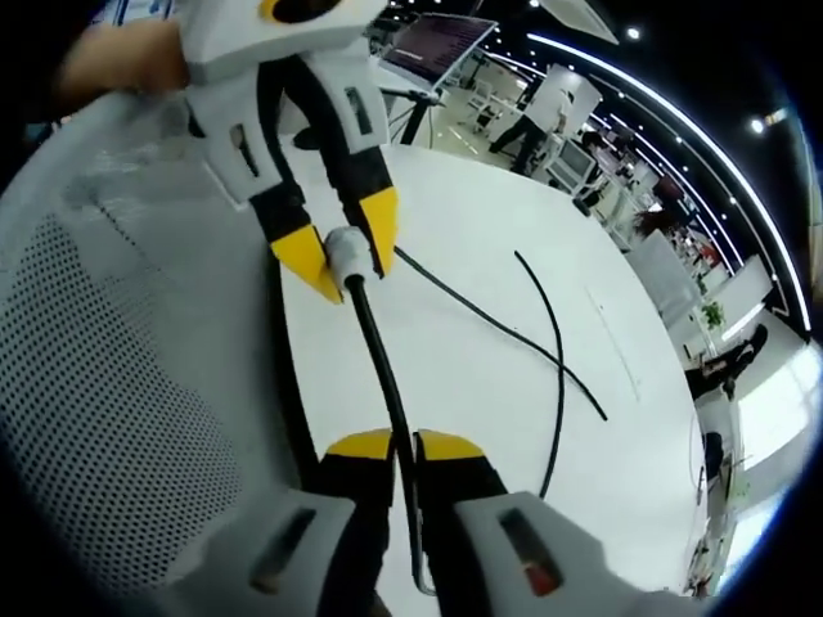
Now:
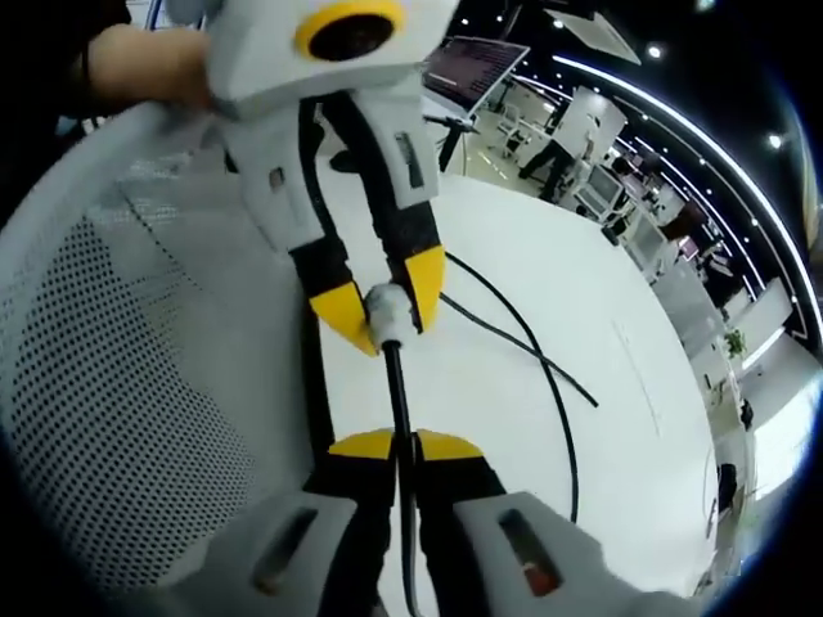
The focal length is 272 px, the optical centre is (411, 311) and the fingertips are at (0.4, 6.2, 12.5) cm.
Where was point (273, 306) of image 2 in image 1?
[238, 290]
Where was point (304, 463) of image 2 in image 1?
[282, 454]
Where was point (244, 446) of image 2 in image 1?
[223, 437]
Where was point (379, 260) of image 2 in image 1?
[337, 212]
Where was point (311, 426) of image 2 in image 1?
[284, 413]
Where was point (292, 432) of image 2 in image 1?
[266, 420]
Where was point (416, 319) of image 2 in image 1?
[376, 263]
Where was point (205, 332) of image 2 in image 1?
[175, 323]
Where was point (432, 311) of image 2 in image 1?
[390, 254]
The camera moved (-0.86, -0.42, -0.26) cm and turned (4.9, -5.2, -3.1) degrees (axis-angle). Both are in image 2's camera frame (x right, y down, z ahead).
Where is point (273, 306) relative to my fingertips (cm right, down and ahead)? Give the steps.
Same point in image 1: (238, 290)
Lens distortion: too large to triangulate
Depth ≈ 25.6 cm
Right of the camera ≈ -14.3 cm
Down from the camera ≈ -0.5 cm
From the fingertips = (right, down, depth) - fingertips = (-14.3, -0.5, 25.6) - (0.4, 6.2, 12.5) = (-14.7, -6.7, 13.1) cm
Would closing now pinch that exact spot? no
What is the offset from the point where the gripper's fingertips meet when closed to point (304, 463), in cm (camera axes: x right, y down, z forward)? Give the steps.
Same point in image 1: (282, 454)
Lens distortion: too large to triangulate
Depth ≈ 18.4 cm
Right of the camera ≈ -8.7 cm
Down from the camera ≈ 12.3 cm
From the fingertips = (right, down, depth) - fingertips = (-8.7, 12.3, 18.4) - (0.4, 6.2, 12.5) = (-9.1, 6.1, 5.9) cm
Would closing now pinch that exact spot? no
